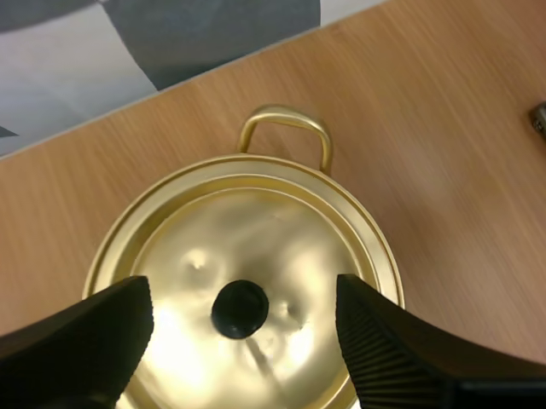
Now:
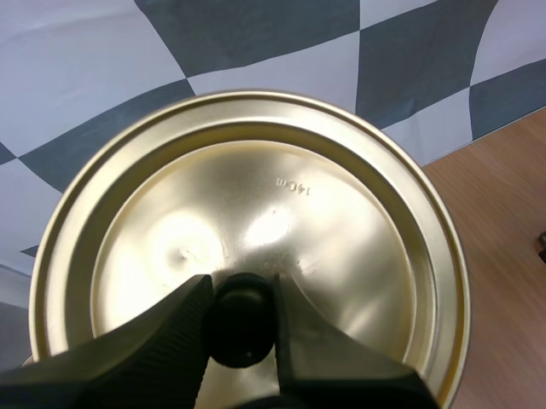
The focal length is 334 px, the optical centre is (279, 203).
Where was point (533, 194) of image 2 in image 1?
[533, 53]
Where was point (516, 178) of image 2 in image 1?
[516, 28]
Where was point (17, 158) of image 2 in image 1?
out of view
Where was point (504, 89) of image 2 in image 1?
out of view
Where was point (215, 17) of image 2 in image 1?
out of view
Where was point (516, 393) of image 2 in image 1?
[478, 306]
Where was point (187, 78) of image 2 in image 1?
out of view
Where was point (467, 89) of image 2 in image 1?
out of view
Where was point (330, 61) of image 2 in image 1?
out of view
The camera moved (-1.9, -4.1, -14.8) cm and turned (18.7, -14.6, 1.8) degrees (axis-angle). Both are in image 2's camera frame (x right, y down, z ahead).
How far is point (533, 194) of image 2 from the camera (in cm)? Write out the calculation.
In image 1: (533, 53)
Lens distortion: small
Corrected for the turn = (533, 53) rotated by (-18.7, 14.6, -1.8) degrees = (658, 139)
Disparity in x = 658 - 533 = 125 px
Pixels from centre = 658 - 279 = 379 px
Depth = (focal length × move right - pixels from centre × move ahead) / disparity = (334 × (-1.9) - 379 × (-14.8)) / 125 = (-634.6 - (-5609.2)) / 125 = 4974.6 / 125 = 39.8 cm
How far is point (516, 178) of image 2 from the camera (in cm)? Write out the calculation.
In image 1: (516, 28)
Lens distortion: small
Corrected for the turn = (516, 28) rotated by (-18.7, 14.6, -1.8) degrees = (625, 117)
Disparity in x = 625 - 516 = 109 px
Pixels from centre = 625 - 279 = 346 px
Depth = (focal length × move right - pixels from centre × move ahead) / disparity = (334 × (-1.9) - 346 × (-14.8)) / 109 = (-634.6 - (-5120.8)) / 109 = 4486.2 / 109 = 41.2 cm
